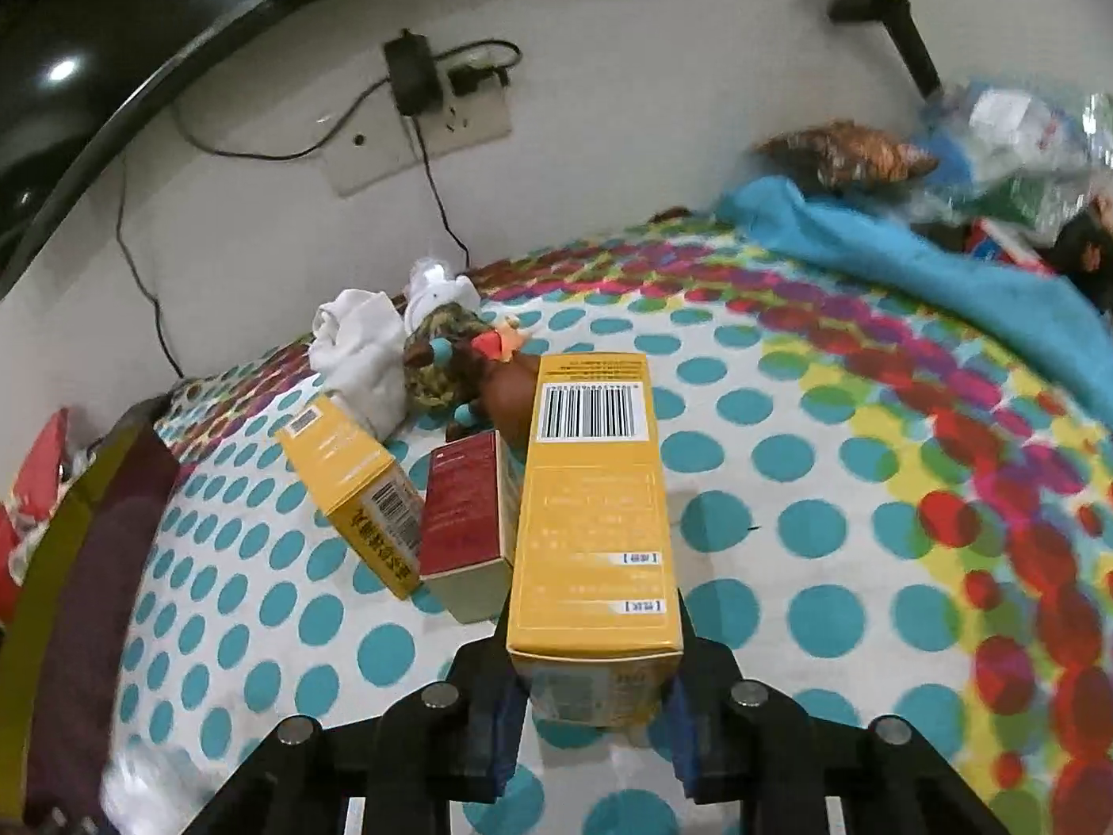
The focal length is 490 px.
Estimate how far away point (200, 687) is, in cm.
15.3
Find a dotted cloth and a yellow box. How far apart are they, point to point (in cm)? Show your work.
Dotted cloth: pixel (905, 527), depth ≈ 13.9 cm
Yellow box: pixel (593, 620), depth ≈ 7.7 cm
Gap in the image plane ≈ 10.5 cm
Depth gap = 13.9 − 7.7 = 6.2 cm
Straight-line distance = √(gap in the image plane² + depth gap²) = √(10.5² + 6.2²) = 12.2 cm
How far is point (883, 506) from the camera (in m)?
0.15
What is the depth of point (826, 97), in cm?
31.2
